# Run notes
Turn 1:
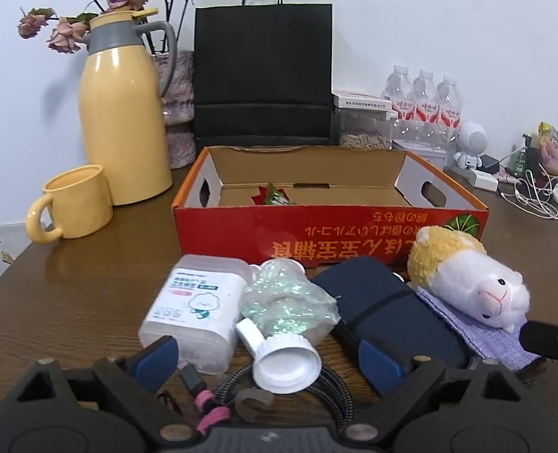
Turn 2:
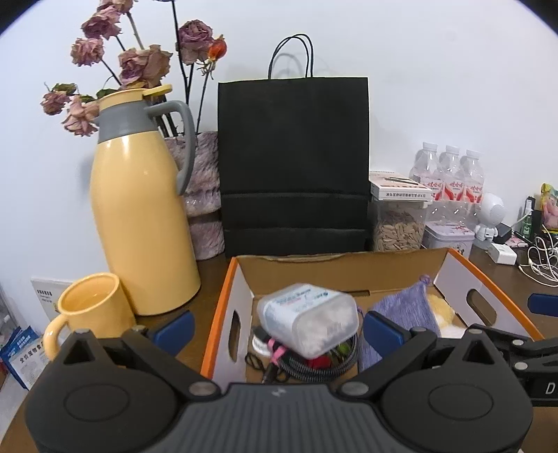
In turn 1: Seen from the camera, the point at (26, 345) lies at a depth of 7.9 inches.
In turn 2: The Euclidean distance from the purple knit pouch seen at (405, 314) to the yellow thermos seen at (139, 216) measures 12.7 inches.
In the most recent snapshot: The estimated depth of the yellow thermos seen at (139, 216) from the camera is 11.2 inches.
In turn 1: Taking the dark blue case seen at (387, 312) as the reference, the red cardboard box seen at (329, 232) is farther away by 3.2 inches.
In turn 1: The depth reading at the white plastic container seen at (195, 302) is 7.9 inches.
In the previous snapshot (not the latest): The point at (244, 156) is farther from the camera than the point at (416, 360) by 14.8 inches.
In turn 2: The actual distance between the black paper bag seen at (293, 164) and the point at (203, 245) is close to 8.8 inches.
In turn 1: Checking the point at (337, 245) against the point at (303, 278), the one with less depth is the point at (303, 278).
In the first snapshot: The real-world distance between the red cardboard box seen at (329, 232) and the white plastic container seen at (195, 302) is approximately 5.5 inches.
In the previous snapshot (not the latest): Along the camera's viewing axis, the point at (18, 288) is 10.6 inches out.
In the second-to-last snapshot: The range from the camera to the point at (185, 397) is 7.0 inches.
